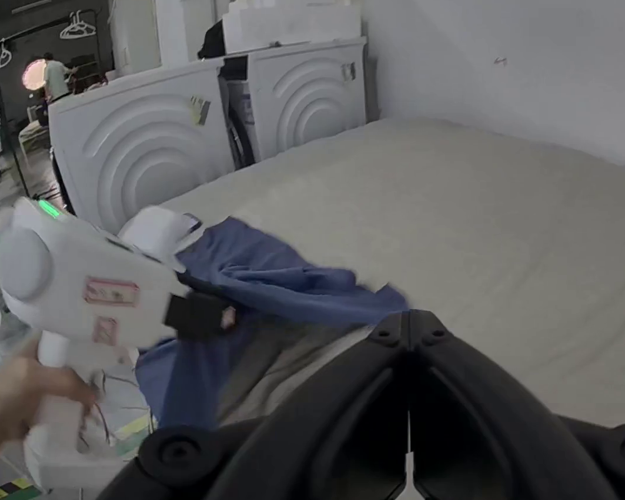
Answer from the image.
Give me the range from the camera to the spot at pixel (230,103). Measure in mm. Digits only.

1161

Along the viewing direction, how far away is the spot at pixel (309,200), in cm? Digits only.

77.2

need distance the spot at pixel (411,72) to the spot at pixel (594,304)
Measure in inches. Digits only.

48.4

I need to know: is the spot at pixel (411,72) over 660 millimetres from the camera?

yes

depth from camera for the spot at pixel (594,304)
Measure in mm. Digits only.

356

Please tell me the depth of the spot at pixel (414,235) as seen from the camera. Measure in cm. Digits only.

59.0

